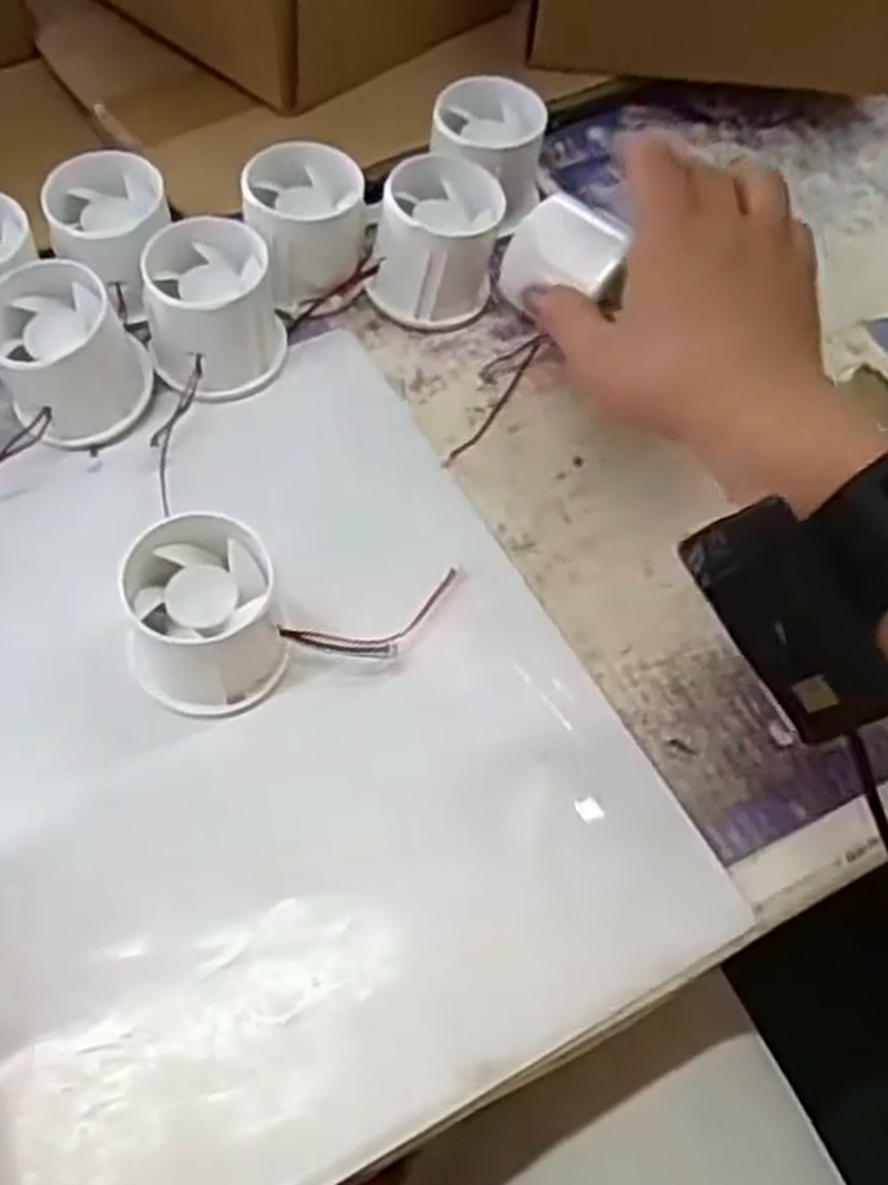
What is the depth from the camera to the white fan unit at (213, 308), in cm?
42.3
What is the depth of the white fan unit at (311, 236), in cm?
44.8
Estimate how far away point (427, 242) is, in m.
0.425
